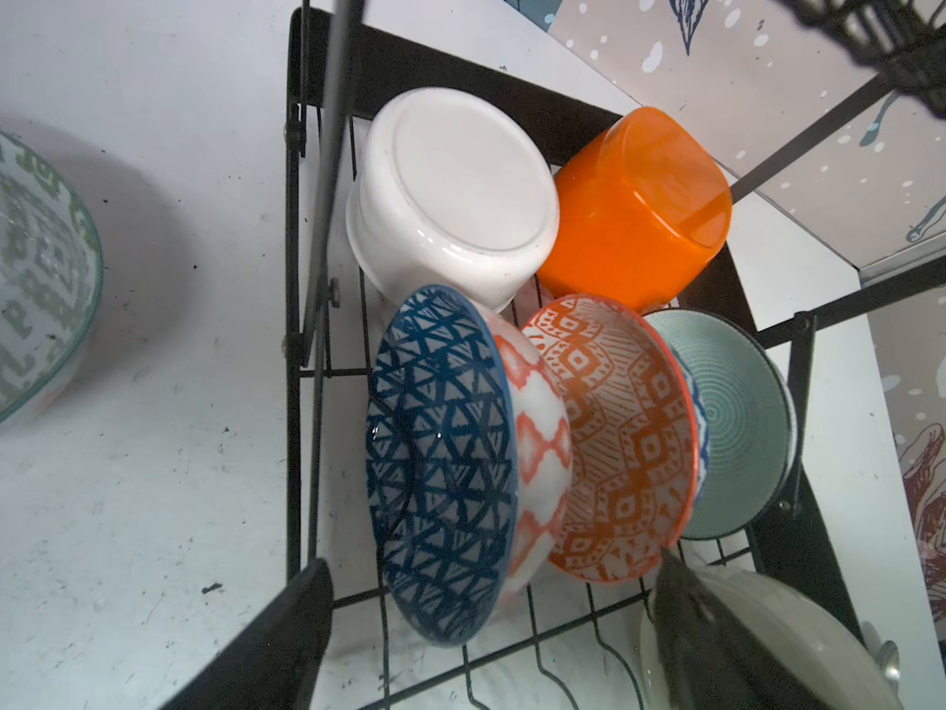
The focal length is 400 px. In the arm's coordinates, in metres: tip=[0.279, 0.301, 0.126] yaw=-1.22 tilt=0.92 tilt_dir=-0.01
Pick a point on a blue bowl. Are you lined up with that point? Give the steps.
Blue bowl: at (442, 462)
Going straight down, the gripper lands at: (404, 551)
Offset right in the image: about 0.014 m
Offset up in the image: about 0.034 m
Image right, in the arm's axes = (cos(yaw), sin(yaw)) = (cos(-1.22), sin(-1.22)) = (0.344, -0.939)
Image up, in the arm's axes = (-sin(yaw), cos(yaw)) = (0.939, 0.344)
Move = offset right * image right + offset up * image up = 0.014 * (0.344, -0.939) + 0.034 * (0.939, 0.344) = (0.037, -0.001) m
Target = tip + move = (0.279, 0.301) + (0.037, -0.001) = (0.316, 0.300) m
Distance to move = sqrt(0.037^2 + (-0.001)^2) = 0.037 m
Lined up (within 0.02 m)? 0.037 >= 0.02, so no
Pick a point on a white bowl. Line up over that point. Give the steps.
White bowl: at (454, 198)
Going straight down, the gripper lands at: (404, 551)
Offset right in the image: about 0.002 m
Offset up in the image: about 0.139 m
Image right, in the arm's axes = (cos(yaw), sin(yaw)) = (cos(-1.22), sin(-1.22)) = (0.344, -0.939)
Image up, in the arm's axes = (-sin(yaw), cos(yaw)) = (0.939, 0.344)
Move = offset right * image right + offset up * image up = 0.002 * (0.344, -0.939) + 0.139 * (0.939, 0.344) = (0.131, 0.046) m
Target = tip + move = (0.279, 0.301) + (0.131, 0.046) = (0.410, 0.347) m
Distance to move = sqrt(0.131^2 + 0.046^2) = 0.139 m
Lined up before moving (within 0.02 m)? 0.139 >= 0.02, so no
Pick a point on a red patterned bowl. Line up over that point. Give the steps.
Red patterned bowl: at (627, 397)
Going straight down, the gripper lands at: (404, 551)
Offset right in the image: about 0.106 m
Offset up in the image: about 0.067 m
Image right, in the arm's axes = (cos(yaw), sin(yaw)) = (cos(-1.22), sin(-1.22)) = (0.344, -0.939)
Image up, in the arm's axes = (-sin(yaw), cos(yaw)) = (0.939, 0.344)
Move = offset right * image right + offset up * image up = 0.106 * (0.344, -0.939) + 0.067 * (0.939, 0.344) = (0.099, -0.076) m
Target = tip + move = (0.279, 0.301) + (0.099, -0.076) = (0.378, 0.225) m
Distance to move = sqrt(0.099^2 + (-0.076)^2) = 0.125 m
Lined up before moving (within 0.02 m)? 0.125 >= 0.02, so no
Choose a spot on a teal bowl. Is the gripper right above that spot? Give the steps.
Teal bowl: at (750, 410)
Going straight down, the gripper lands at: (404, 551)
Offset right in the image: about 0.143 m
Offset up in the image: about 0.055 m
Image right, in the arm's axes = (cos(yaw), sin(yaw)) = (cos(-1.22), sin(-1.22)) = (0.344, -0.939)
Image up, in the arm's axes = (-sin(yaw), cos(yaw)) = (0.939, 0.344)
Move = offset right * image right + offset up * image up = 0.143 * (0.344, -0.939) + 0.055 * (0.939, 0.344) = (0.101, -0.115) m
Target = tip + move = (0.279, 0.301) + (0.101, -0.115) = (0.380, 0.186) m
Distance to move = sqrt(0.101^2 + (-0.115)^2) = 0.153 m
Lined up (within 0.02 m)? 0.153 >= 0.02, so no
